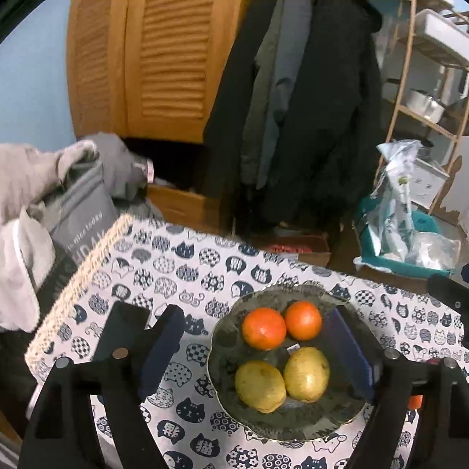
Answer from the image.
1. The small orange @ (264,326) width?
2.5 inches
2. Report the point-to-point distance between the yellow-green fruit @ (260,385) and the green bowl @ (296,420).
3.8 inches
